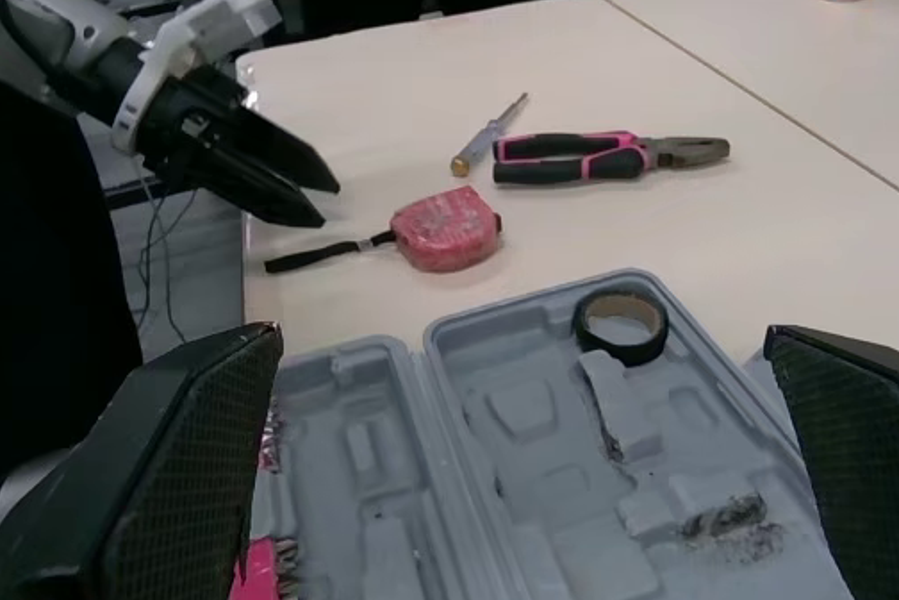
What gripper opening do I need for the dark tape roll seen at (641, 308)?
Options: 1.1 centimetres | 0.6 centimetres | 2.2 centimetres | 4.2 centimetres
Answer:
4.2 centimetres
